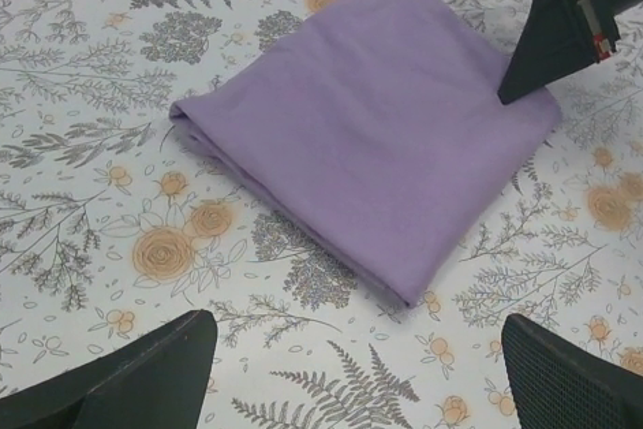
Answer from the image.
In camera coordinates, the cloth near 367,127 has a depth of 42 cm.
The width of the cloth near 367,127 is 22 cm.
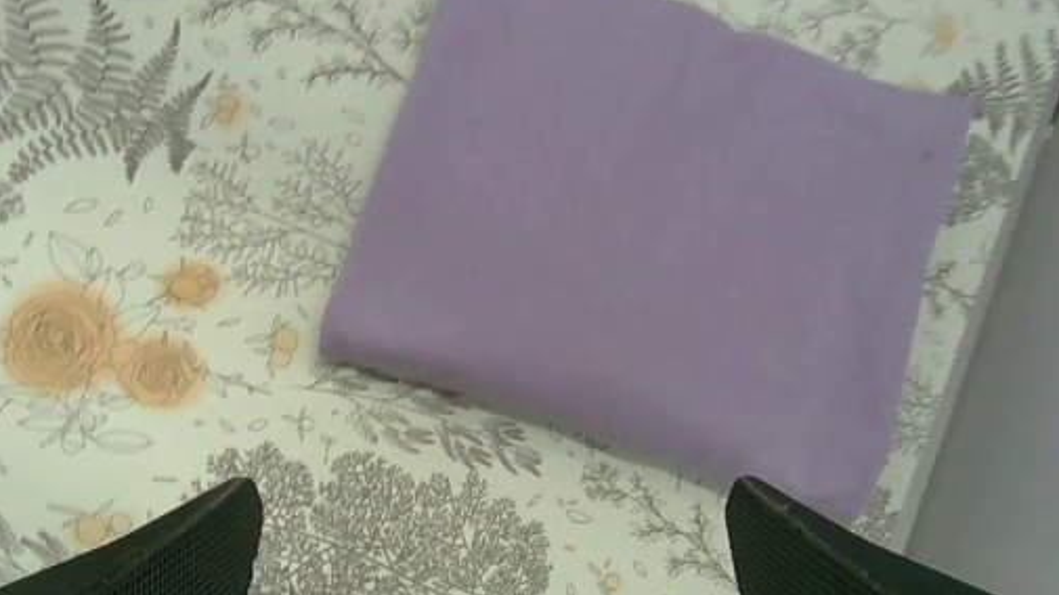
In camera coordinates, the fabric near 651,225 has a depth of 36 cm.
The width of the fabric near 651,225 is 25 cm.
